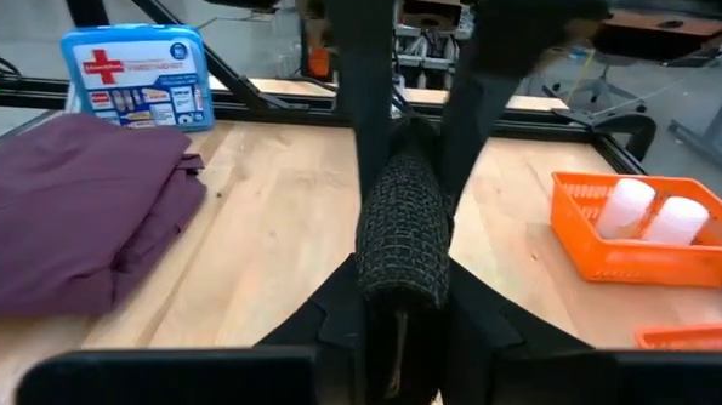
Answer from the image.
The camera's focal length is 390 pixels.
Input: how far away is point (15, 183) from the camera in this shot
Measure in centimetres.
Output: Approximately 31.4 centimetres.
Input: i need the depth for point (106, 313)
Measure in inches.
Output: Approximately 11.8 inches.
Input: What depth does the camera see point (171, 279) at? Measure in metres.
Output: Approximately 0.334 metres.
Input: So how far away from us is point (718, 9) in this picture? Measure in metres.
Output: Approximately 0.115 metres.
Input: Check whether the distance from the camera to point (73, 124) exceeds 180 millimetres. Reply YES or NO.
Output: YES.
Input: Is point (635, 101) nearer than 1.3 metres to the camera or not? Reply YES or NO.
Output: NO.
